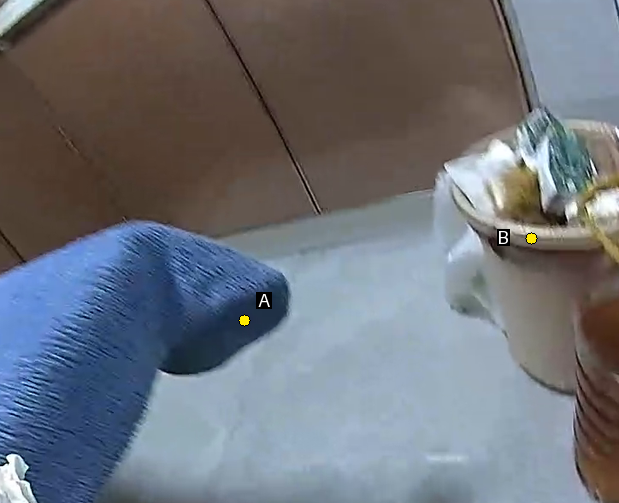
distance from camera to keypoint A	401 mm.
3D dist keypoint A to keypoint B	291 mm.
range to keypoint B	489 mm.
